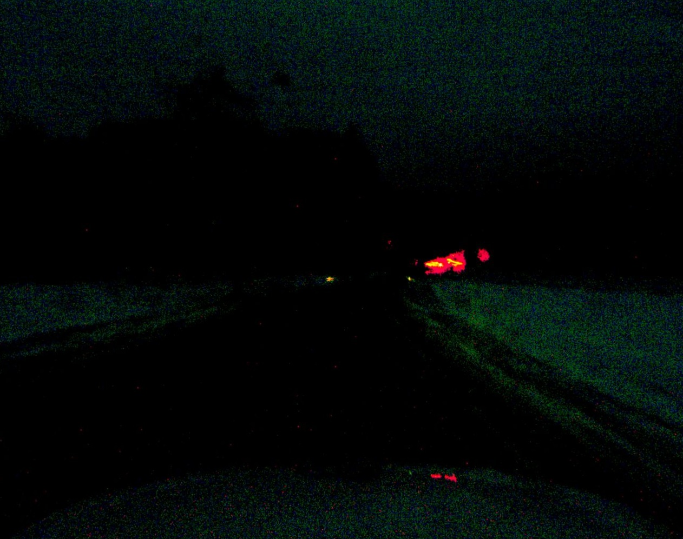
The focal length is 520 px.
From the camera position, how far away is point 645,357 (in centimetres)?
1112

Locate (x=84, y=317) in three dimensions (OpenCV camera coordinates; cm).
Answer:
(-809, 147, 1639)

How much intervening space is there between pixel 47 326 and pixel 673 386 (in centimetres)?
1382

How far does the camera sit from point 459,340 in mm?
10327

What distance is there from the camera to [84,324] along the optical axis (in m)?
14.6

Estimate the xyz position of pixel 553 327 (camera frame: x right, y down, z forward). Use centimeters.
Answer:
(644, 174, 1612)

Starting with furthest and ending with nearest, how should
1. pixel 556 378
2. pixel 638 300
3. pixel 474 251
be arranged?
pixel 638 300 → pixel 474 251 → pixel 556 378

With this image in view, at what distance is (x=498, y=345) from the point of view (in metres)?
10.4

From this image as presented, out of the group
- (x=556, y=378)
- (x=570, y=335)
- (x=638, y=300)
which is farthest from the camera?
(x=638, y=300)

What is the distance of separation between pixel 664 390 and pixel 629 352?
472cm

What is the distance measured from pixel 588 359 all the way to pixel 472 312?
9.97 m

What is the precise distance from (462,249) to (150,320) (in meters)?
10.0

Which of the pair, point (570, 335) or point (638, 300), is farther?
point (638, 300)

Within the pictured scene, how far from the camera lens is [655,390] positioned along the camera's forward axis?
7.40 m

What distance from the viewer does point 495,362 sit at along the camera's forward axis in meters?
8.69

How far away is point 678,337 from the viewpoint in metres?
14.1

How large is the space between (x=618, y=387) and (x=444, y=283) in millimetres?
3565

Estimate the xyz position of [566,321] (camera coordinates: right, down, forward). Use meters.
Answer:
(7.56, 1.74, 17.84)

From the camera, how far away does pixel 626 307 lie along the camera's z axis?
2473 centimetres

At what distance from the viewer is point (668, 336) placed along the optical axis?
14162 mm

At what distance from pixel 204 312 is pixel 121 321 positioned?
559 centimetres

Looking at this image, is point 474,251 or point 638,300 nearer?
point 474,251
